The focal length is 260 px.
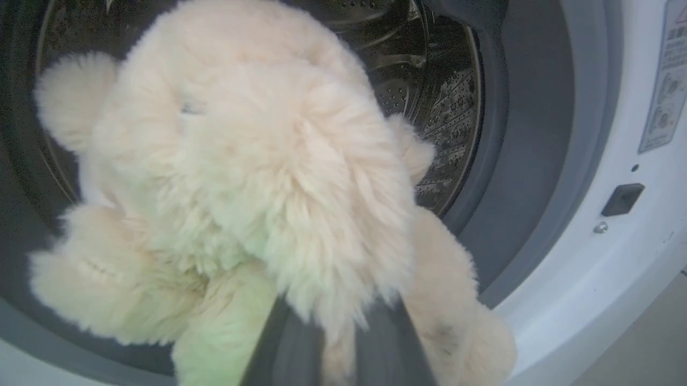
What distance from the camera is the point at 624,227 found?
0.161 meters

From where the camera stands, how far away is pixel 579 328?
19.2 centimetres

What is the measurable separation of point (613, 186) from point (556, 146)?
0.157 ft

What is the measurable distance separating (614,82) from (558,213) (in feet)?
0.234

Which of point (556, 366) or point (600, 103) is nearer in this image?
point (600, 103)

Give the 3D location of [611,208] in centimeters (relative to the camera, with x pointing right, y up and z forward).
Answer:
(16.7, -1.4, 15.1)

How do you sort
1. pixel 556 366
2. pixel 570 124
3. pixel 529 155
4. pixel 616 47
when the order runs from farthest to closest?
pixel 556 366 > pixel 529 155 > pixel 570 124 > pixel 616 47

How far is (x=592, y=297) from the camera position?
0.186 m

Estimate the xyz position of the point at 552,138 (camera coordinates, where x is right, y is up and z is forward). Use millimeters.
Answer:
(116, 26, 136)

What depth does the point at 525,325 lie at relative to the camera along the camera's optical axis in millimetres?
207

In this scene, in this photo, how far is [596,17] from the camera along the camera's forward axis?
91mm

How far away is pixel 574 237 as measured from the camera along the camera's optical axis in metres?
0.161

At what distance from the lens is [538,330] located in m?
0.206

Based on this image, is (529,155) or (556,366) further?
(556,366)

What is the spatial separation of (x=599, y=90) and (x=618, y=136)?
1.58 inches

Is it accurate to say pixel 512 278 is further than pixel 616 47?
Yes

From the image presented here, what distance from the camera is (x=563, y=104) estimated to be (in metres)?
0.125

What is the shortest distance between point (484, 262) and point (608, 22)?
148mm

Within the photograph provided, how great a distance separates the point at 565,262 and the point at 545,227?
0.166ft

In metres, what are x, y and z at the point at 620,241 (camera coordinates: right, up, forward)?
(0.194, -0.038, 0.168)

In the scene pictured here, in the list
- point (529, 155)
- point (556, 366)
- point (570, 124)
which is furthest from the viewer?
point (556, 366)

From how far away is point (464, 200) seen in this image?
0.211 metres

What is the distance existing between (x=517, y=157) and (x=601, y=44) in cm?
7.8
